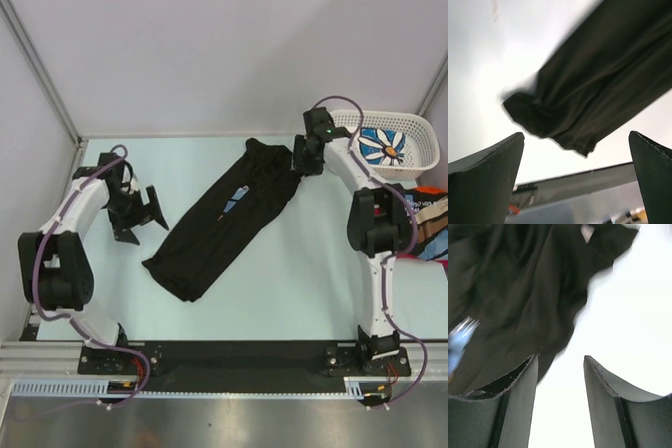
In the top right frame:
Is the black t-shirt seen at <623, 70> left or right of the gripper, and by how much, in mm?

62 mm to the right.

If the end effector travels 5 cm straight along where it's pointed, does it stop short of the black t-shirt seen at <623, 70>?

Yes.

